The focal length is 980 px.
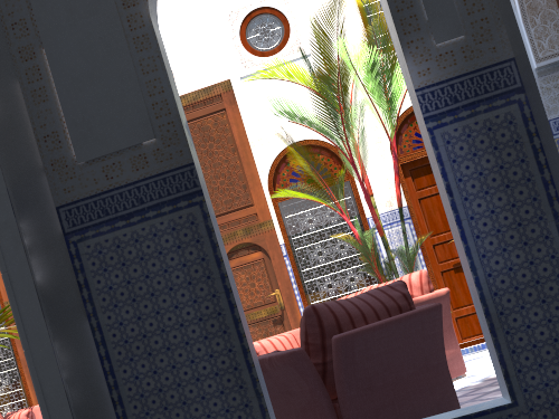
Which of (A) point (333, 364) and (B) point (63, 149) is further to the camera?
(A) point (333, 364)

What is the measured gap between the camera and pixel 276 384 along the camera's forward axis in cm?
363

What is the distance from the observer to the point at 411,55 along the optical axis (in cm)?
299

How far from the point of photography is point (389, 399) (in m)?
3.62

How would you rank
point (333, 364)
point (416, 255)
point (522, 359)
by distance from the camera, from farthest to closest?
point (416, 255)
point (333, 364)
point (522, 359)

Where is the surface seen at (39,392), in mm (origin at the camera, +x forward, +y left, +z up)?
(2681, 675, -516)

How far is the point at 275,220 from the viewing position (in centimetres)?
762

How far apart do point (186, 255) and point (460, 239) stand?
0.80m

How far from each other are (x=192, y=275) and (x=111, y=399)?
461 millimetres

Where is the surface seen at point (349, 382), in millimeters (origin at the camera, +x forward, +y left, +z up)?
(3501, -248, -619)

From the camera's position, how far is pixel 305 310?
3.60 metres

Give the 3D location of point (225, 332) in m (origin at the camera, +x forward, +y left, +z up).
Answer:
(2.95, 0.16, -0.37)

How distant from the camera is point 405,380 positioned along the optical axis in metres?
3.70

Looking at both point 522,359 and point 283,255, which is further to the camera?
point 283,255

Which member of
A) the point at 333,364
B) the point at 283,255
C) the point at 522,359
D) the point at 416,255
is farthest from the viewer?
the point at 283,255

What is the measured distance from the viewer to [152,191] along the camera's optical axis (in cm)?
301

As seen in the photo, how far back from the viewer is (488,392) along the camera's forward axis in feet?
16.6

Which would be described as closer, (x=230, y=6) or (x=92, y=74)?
(x=92, y=74)

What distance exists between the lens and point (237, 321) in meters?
2.95

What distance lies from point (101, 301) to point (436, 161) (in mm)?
1078

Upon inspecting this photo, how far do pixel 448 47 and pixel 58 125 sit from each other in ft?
3.92

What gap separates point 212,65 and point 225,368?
5.09 meters

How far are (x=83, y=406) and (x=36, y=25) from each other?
1.21 metres
